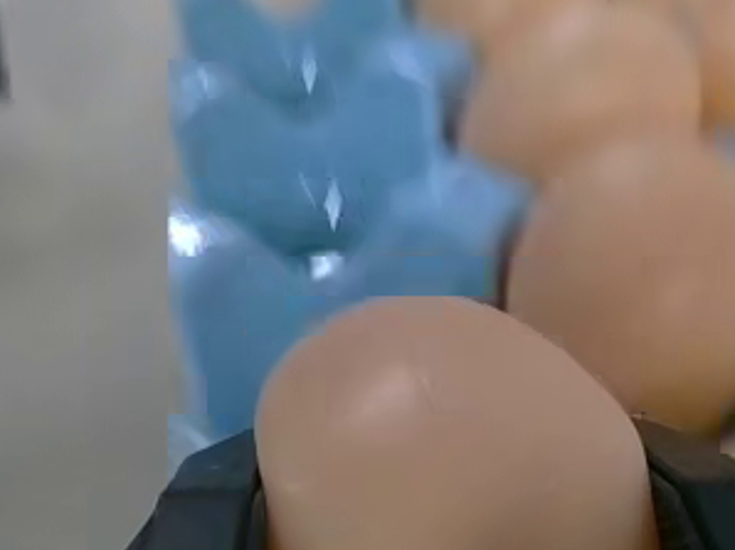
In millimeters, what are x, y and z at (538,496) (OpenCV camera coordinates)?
(13, 17, 72)

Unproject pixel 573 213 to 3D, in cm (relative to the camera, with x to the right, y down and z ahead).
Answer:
(3.3, -1.0, 15.7)

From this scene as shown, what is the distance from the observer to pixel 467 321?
3.41 inches

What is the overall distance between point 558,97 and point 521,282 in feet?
0.161

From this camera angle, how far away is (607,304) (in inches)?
5.84

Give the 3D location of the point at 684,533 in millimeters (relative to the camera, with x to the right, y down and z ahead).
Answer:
(23, 19, 70)

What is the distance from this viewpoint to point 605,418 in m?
0.080

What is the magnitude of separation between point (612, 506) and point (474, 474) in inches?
0.45

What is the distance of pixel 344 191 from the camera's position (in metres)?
0.206

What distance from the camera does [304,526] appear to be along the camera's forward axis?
0.073 metres

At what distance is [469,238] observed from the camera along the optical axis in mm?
170

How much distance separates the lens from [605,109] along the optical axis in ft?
0.620

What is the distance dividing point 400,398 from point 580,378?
1.8 cm

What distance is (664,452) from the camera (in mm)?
81

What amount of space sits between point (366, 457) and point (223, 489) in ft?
0.039

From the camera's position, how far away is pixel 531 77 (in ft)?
0.640
